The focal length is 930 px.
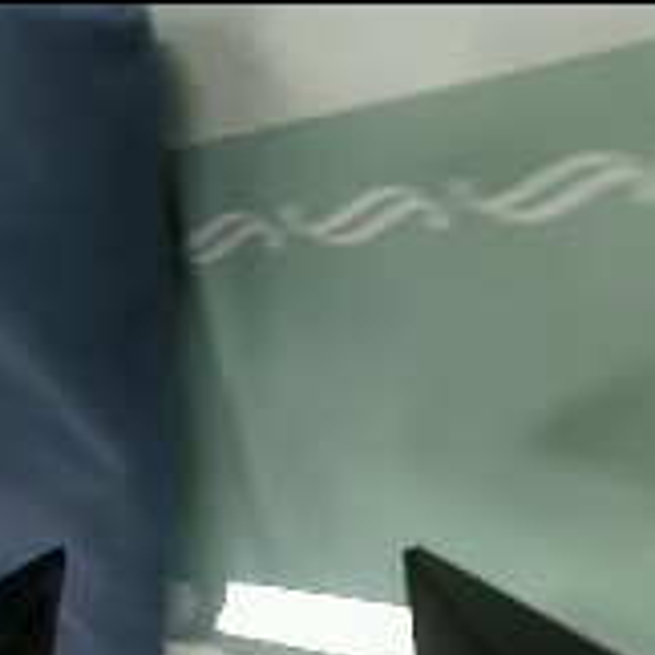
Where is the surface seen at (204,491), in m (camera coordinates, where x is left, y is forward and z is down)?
(0.030, 0.222, 0.040)

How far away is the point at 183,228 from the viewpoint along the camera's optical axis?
20.1 centimetres

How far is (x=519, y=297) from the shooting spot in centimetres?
16.3

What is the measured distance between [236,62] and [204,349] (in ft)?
0.206

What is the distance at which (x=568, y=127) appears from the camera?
0.497 ft

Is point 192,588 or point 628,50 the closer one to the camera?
point 628,50

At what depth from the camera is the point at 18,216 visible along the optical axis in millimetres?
194

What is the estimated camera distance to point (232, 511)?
0.218 m

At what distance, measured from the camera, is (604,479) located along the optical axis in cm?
16.4

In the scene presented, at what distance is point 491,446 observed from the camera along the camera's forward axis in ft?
0.572

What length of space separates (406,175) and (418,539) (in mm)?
74

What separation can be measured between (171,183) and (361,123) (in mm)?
49

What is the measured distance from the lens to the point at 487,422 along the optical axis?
173 millimetres

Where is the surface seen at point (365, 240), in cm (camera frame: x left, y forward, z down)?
(-0.7, 17.7, -1.6)

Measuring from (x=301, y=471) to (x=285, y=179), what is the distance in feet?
0.207

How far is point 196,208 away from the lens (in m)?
0.197

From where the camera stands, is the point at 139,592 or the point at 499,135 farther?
the point at 139,592

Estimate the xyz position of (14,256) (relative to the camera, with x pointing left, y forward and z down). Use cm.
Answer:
(6.8, 19.8, -1.6)

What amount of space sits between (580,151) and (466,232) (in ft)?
0.075

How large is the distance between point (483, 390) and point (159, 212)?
0.079 metres
